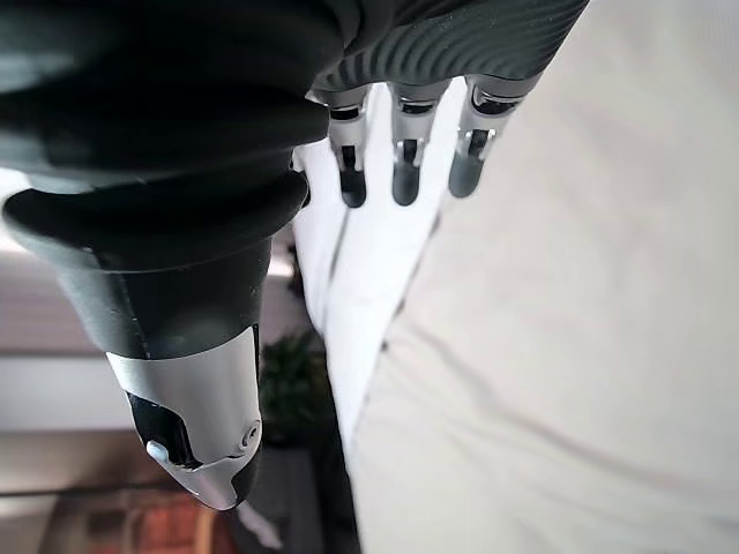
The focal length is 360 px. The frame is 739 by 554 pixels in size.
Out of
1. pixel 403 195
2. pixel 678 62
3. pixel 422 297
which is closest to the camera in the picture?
pixel 403 195

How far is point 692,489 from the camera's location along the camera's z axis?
265 mm

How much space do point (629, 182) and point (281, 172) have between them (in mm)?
318

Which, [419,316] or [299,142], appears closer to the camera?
[299,142]

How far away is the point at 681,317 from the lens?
9.69 inches

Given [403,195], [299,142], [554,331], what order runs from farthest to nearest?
[554,331] > [403,195] > [299,142]

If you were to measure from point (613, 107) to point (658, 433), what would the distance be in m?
0.26

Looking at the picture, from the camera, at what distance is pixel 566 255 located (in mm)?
324

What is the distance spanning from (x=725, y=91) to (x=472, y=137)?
210 millimetres

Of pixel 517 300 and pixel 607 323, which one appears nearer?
pixel 607 323

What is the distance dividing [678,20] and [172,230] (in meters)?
0.37

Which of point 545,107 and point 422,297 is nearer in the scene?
point 545,107

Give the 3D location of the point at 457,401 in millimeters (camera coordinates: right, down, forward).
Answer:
(132, 135, 455)

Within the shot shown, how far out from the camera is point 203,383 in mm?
64

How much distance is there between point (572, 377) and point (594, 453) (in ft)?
0.21

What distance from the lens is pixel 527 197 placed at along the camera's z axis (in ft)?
1.19

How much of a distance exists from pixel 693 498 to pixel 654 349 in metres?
0.12

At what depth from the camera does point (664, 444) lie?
270 mm

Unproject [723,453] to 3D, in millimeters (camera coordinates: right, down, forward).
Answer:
(256, 111, 245)

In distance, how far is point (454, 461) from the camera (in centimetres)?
46.4

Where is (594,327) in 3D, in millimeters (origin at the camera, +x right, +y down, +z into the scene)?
(200, 28, 301)

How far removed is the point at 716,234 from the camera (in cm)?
23.0

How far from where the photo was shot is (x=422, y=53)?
9.1cm
